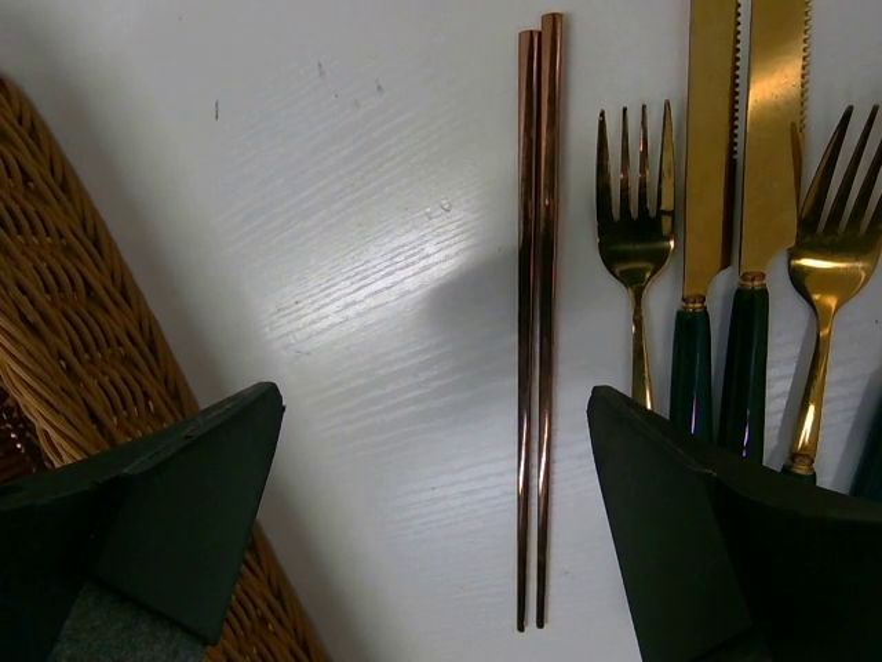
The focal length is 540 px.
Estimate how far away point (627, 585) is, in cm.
11.6
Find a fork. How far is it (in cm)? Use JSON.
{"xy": [636, 244], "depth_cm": 17.6}
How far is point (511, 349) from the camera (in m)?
0.199
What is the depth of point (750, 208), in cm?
16.3
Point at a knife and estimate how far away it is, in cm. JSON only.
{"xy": [779, 21], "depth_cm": 15.0}
